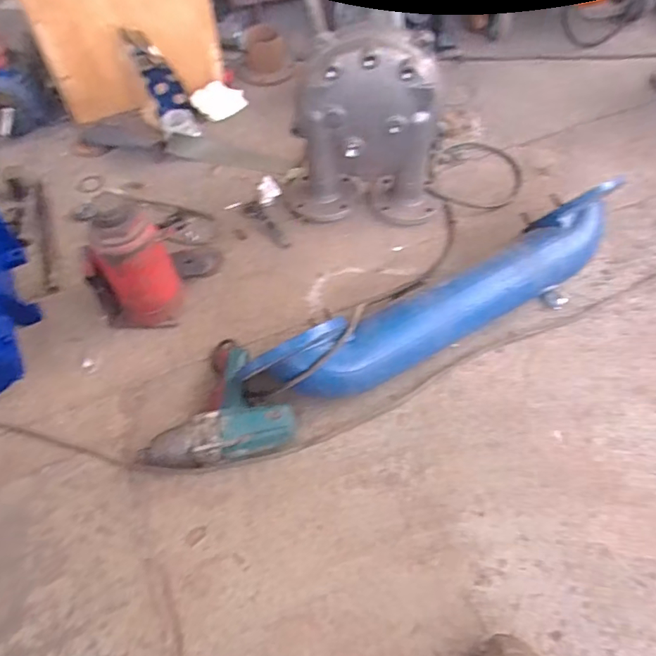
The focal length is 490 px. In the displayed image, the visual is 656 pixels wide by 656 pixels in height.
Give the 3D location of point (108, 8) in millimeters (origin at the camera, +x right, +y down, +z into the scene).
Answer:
(-551, -802, 1228)

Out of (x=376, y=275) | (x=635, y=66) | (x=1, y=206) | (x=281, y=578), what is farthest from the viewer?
(x=635, y=66)

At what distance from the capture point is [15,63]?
4.311ft

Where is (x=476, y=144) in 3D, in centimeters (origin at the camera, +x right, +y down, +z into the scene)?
(38.7, -47.9, 127.8)

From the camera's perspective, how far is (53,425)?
845 mm

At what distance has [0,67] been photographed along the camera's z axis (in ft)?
4.190

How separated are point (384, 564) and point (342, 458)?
17.3 cm

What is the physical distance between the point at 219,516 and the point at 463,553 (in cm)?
37.2

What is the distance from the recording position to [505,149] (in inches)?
52.68

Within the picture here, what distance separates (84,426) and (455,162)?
1045mm

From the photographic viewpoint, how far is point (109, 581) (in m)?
0.706

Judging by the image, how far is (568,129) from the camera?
1.333 meters

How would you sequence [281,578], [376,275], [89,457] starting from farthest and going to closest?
1. [376,275]
2. [89,457]
3. [281,578]

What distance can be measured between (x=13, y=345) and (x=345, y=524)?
62.5 cm

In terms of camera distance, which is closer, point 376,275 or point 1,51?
point 376,275

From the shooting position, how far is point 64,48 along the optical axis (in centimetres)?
124.3

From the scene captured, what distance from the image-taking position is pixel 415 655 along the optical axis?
0.648 metres

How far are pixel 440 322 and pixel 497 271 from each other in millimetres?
154

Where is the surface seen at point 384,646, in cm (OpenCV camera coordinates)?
(7.6, 42.9, 65.8)

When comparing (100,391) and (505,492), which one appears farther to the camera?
(100,391)

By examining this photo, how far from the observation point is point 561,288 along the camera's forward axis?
995 mm

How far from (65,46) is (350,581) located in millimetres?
1386

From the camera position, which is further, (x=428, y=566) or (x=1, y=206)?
(x=1, y=206)
